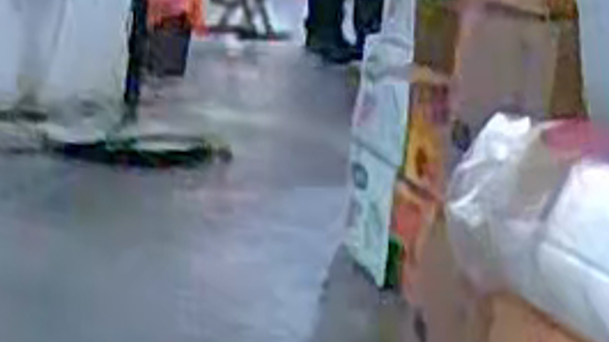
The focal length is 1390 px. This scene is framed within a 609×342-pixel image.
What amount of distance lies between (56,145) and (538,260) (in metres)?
1.711

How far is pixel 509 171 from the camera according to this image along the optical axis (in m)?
1.282

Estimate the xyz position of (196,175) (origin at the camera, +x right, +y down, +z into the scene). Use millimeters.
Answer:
(-201, 9, 2599)

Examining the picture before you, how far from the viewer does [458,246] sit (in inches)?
54.08

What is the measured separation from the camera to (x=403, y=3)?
7.195 feet

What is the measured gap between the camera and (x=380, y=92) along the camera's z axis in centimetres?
204.8

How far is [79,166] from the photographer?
274.0cm

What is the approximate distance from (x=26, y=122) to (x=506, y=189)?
175.1cm

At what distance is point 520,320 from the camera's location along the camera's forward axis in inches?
51.40

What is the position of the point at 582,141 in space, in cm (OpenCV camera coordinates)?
(23.9, -2.5, 120.4)

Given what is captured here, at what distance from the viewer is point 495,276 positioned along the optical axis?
134.5cm

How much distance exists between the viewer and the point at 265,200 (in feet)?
8.132

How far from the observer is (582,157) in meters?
1.203

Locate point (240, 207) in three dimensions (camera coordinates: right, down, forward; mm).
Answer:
(-112, 64, 2413)
